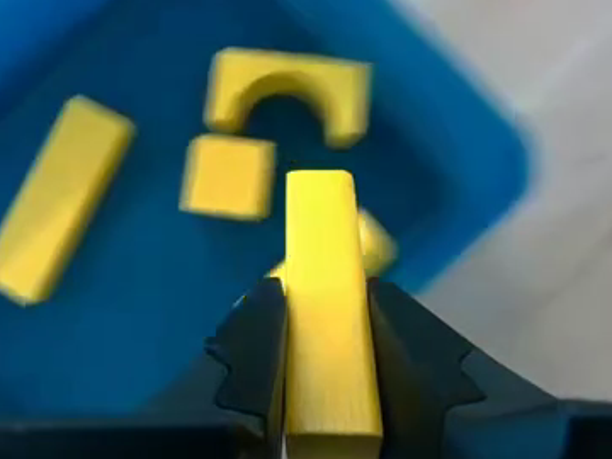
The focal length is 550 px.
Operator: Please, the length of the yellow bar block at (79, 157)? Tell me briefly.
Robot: It comes to about 3.7 inches.
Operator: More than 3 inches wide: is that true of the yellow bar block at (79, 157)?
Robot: no
